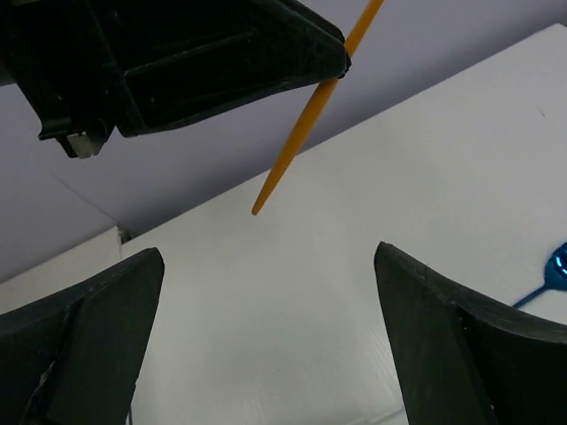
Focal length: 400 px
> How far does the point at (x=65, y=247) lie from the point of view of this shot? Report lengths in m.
0.587 meters
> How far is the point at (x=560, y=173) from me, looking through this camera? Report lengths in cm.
41.6 centimeters
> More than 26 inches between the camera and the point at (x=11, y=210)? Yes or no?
no
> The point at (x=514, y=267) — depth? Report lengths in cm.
37.5 centimeters
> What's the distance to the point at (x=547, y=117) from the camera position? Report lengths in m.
0.463 meters
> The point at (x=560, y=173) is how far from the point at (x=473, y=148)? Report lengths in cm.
9.3 centimeters
